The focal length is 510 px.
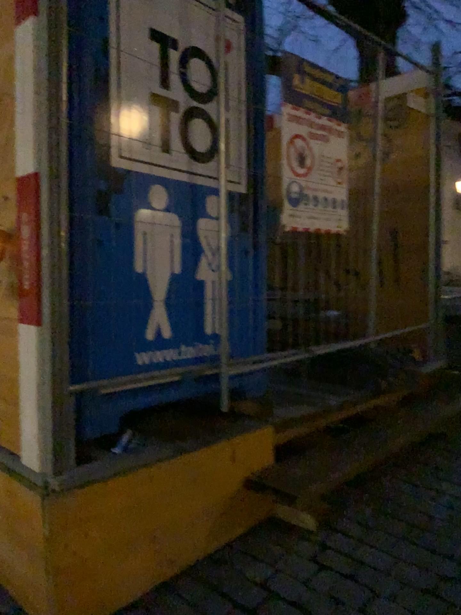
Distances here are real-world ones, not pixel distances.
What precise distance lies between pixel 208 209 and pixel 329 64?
1.20 meters

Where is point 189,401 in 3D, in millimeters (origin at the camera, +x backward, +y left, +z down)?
(-2648, 206, 519)

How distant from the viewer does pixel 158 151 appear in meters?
2.09

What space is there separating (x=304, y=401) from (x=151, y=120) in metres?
1.72

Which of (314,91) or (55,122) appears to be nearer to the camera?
(55,122)

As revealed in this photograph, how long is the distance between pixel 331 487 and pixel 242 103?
1.85 metres

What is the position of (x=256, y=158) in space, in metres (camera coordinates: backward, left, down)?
(-2.50, -0.13, -0.69)

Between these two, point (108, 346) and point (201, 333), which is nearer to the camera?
point (108, 346)

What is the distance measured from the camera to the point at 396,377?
125 inches

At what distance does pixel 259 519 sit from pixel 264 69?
214 cm

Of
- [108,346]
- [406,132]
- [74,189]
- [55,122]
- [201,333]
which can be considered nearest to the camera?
[55,122]

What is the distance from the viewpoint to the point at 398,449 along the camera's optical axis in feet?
9.72

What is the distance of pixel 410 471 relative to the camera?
2.80 m

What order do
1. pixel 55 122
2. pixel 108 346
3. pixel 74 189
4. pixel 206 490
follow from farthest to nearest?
pixel 206 490, pixel 108 346, pixel 74 189, pixel 55 122

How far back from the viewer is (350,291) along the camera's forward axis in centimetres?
428

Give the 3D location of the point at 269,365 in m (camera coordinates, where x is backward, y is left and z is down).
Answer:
(-2.54, -0.20, 0.32)

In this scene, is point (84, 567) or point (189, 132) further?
point (189, 132)

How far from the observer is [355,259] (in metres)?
4.24

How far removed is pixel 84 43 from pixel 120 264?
796 millimetres

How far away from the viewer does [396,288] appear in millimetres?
3920

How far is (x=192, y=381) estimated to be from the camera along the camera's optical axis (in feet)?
7.64

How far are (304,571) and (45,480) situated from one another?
1058 mm

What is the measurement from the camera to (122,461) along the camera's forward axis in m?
1.85
